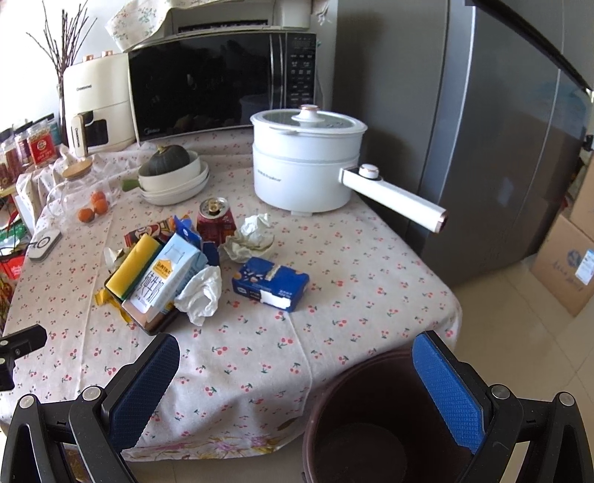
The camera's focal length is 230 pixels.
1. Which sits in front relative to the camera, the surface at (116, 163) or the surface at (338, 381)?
the surface at (338, 381)
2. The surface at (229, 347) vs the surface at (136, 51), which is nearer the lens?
the surface at (229, 347)
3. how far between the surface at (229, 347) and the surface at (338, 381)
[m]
0.135 meters
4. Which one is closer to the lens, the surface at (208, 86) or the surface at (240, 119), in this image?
the surface at (208, 86)
